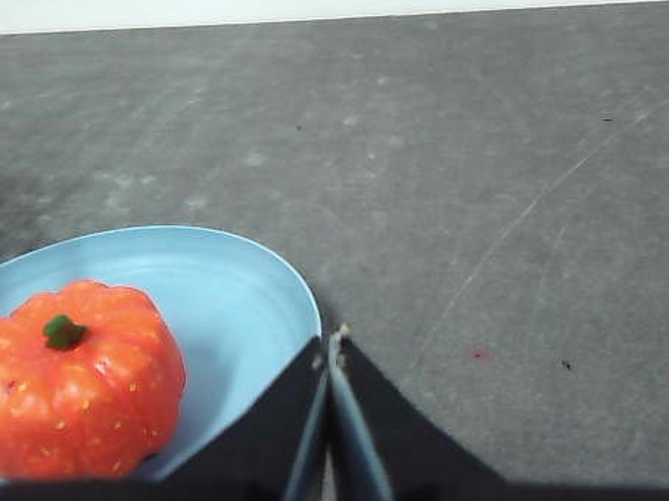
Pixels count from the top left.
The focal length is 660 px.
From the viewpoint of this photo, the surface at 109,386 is 0.229 meters away.
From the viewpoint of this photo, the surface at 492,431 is 0.262 meters away.
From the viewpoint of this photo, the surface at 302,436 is 0.092 meters away.
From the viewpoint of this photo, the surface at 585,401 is 0.269 meters away.
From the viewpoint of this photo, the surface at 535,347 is 0.295 meters away.
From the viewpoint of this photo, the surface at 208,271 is 0.348 meters away.
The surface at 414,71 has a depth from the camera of 0.580 meters.
